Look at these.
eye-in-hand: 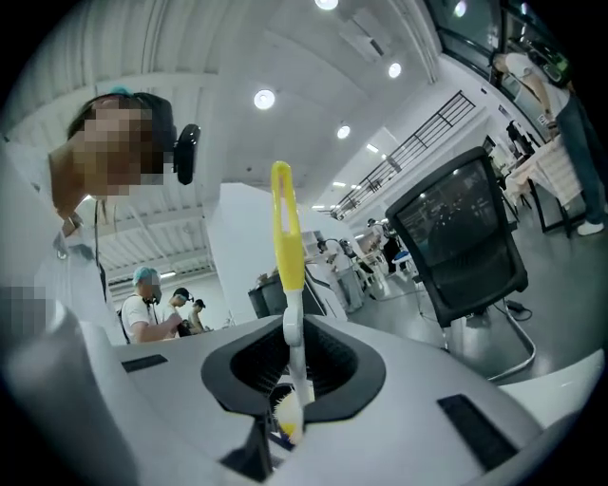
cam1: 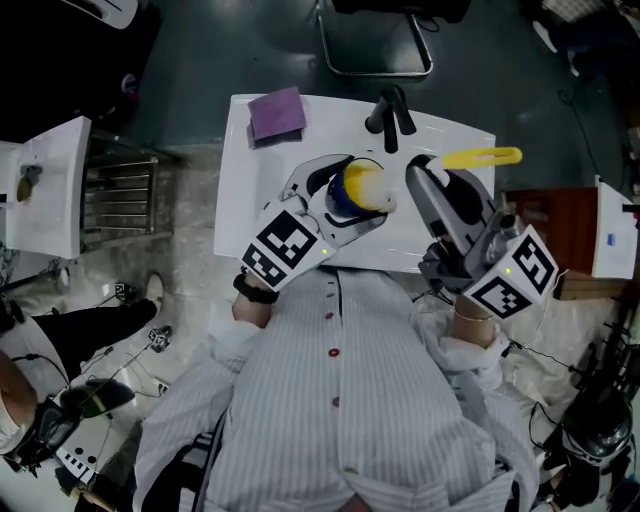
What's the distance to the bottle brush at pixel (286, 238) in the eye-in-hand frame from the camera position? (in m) Looks like 0.10 m.
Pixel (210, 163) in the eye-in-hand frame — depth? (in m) Approximately 1.27 m.
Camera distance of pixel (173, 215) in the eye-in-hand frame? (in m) Close to 1.72 m.
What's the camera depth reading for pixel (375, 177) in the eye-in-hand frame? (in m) About 4.93 m from the camera.
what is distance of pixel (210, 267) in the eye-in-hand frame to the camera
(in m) 3.80 m, roughly.
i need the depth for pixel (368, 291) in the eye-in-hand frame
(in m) That's 2.98 m.
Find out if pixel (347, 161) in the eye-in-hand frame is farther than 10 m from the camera no
